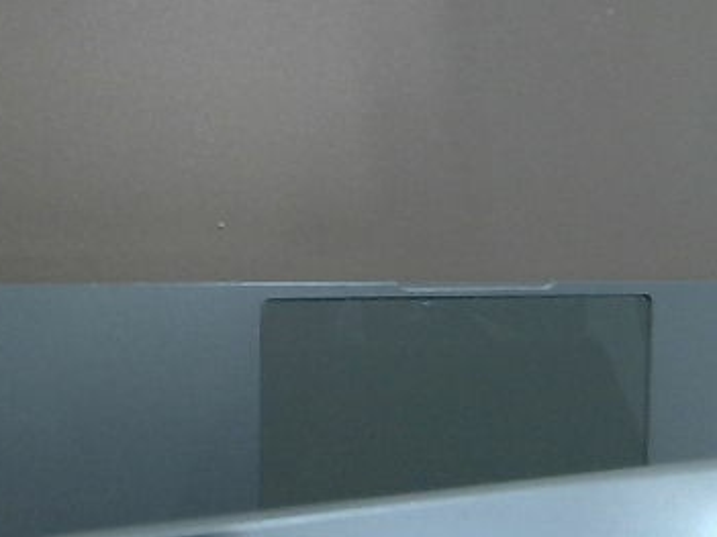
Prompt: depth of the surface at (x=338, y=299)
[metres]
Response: around 0.259 m

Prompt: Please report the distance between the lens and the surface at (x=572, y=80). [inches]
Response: around 12.1 in

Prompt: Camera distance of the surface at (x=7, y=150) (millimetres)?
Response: around 221 mm

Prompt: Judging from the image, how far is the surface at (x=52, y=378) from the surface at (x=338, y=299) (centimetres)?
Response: around 8.0 cm

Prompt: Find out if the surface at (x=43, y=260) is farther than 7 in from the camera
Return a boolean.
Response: true

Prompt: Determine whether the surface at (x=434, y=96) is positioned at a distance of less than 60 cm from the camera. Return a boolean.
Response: true

